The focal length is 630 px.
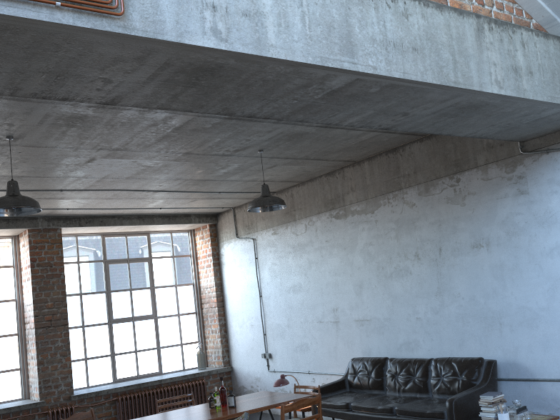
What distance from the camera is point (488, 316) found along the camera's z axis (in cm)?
747

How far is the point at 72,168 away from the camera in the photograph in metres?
7.96

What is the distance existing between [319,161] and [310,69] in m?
5.04

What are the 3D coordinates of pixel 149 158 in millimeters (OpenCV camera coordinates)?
(-1599, -626, 7885)

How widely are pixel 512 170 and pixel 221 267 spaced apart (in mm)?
7032

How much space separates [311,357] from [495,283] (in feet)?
12.9

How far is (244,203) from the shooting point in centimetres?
1202

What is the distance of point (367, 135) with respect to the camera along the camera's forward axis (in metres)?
7.90

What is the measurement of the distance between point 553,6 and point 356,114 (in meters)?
2.12

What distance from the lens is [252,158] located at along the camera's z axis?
8488 mm

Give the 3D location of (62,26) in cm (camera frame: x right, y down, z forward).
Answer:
(-106, -90, 317)

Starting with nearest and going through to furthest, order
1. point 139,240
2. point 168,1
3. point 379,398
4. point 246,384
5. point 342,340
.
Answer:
point 168,1, point 379,398, point 342,340, point 246,384, point 139,240

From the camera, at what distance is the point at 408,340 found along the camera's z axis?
857 cm

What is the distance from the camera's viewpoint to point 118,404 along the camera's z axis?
11103 mm

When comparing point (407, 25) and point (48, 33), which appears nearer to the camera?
point (48, 33)

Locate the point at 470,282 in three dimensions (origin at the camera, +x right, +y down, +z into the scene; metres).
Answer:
(2.35, 0.89, 7.69)

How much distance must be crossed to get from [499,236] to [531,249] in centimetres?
45

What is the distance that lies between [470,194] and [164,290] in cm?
728

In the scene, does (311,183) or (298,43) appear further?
(311,183)

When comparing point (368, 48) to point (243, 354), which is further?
point (243, 354)

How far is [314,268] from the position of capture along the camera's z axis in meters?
10.3

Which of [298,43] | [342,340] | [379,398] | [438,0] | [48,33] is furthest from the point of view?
[342,340]

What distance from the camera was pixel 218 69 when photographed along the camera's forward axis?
155 inches
